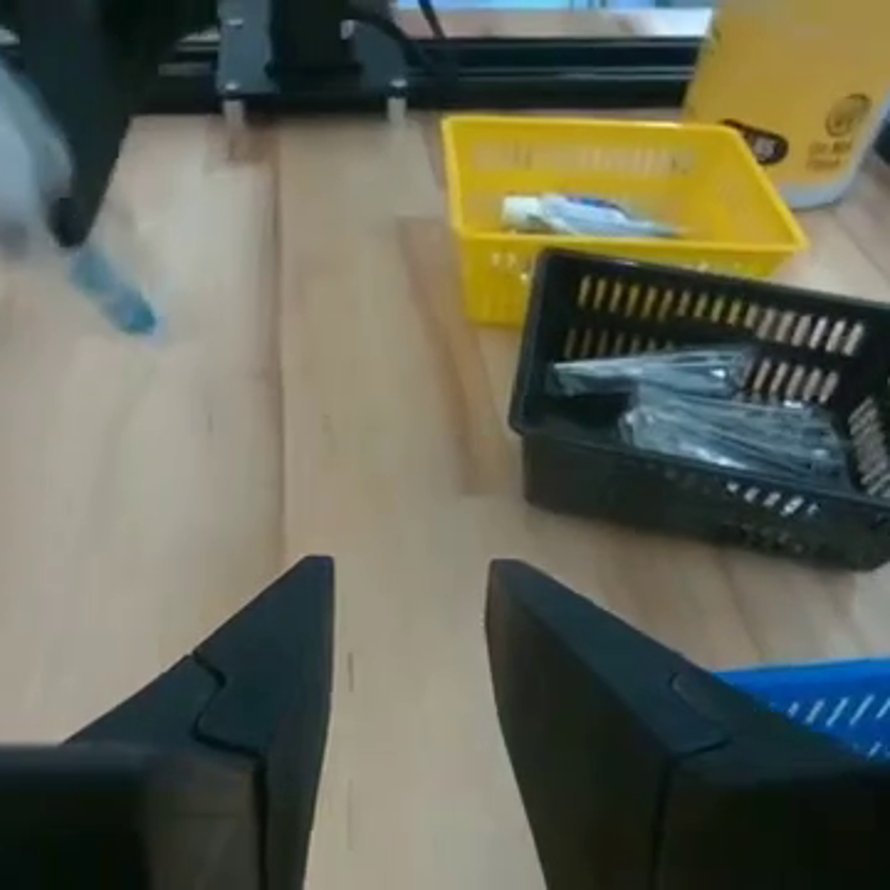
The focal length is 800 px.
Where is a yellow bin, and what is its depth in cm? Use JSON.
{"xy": [678, 171], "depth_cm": 42.5}
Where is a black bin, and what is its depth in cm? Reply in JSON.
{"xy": [846, 349], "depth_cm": 32.9}
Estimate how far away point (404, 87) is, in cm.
51.7
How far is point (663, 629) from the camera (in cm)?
28.0
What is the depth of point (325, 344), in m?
0.375
